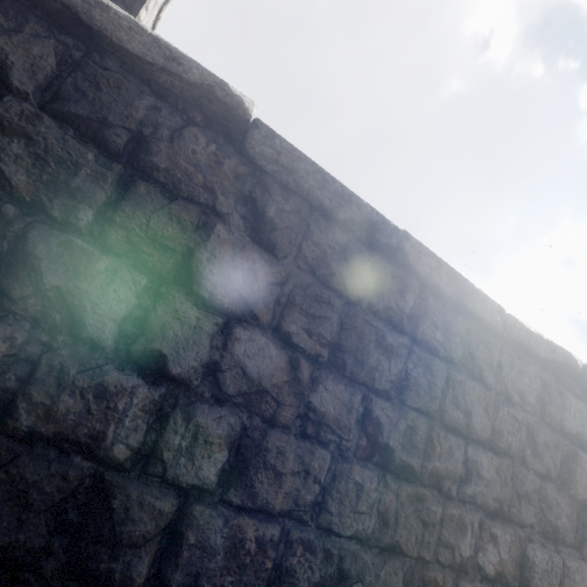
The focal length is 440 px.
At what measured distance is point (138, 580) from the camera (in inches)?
74.2

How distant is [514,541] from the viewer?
126 inches

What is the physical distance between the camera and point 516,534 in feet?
10.6

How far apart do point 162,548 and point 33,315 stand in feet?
3.71

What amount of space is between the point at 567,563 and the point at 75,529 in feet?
11.9

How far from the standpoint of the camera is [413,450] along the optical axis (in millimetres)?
2790

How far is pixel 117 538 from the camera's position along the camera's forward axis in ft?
6.11

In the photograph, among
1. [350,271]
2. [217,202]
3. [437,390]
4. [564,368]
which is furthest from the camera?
[564,368]

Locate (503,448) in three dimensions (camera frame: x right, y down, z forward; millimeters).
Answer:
(1592, 1168, 3277)

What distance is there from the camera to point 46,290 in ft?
6.00

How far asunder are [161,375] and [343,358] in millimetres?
1061

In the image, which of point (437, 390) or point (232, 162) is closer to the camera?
point (232, 162)

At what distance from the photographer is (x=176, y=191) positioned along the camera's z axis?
217 cm

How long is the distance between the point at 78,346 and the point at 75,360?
0.06 m

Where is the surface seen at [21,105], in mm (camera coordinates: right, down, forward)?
(-1144, -796, 1859)

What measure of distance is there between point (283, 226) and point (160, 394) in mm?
1104

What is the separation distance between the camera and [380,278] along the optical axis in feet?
9.28

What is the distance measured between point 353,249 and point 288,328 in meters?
0.70

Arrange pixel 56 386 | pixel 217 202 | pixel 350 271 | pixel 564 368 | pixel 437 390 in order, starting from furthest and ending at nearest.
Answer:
pixel 564 368 → pixel 437 390 → pixel 350 271 → pixel 217 202 → pixel 56 386

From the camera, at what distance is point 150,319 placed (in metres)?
2.03

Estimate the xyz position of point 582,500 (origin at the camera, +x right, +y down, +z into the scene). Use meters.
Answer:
(2.48, 1.77, 3.71)

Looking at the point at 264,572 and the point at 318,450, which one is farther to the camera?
the point at 318,450
